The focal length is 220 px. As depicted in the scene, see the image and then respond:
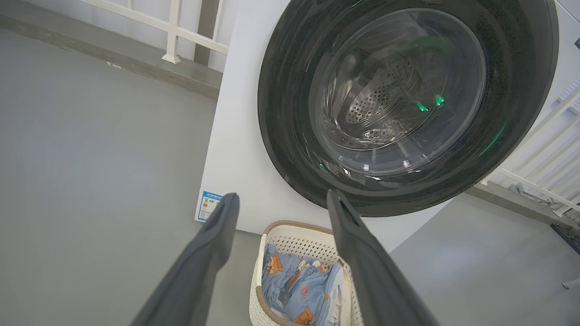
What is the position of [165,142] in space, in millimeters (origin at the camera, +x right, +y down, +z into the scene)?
(-401, -51, 721)

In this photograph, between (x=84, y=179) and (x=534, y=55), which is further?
(x=84, y=179)

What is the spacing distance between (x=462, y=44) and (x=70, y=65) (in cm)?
122.4

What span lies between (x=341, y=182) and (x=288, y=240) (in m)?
0.206

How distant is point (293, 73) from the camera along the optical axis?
12.73 inches

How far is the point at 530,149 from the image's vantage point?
120.8 centimetres

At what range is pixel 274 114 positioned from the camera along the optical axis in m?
0.351

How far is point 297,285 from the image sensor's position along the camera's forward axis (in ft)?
1.562

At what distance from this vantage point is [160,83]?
95.1cm

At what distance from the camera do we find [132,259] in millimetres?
441

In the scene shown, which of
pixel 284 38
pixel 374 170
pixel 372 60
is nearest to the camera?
pixel 284 38

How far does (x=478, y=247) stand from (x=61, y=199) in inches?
58.64

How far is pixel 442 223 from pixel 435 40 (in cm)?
96.4

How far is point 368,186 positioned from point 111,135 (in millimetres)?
734

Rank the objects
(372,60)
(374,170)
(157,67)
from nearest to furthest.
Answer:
(372,60)
(374,170)
(157,67)

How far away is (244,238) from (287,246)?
0.119 m

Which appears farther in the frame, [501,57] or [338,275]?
[338,275]

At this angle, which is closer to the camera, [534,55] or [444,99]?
[534,55]

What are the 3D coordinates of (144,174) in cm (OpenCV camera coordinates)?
(-39.4, 4.5, 60.1)

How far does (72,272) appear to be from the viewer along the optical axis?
38.3 cm

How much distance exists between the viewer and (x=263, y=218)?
53.9cm

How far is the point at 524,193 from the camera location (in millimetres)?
1349

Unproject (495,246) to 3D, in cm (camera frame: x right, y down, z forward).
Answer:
(99.6, 43.0, 103.3)
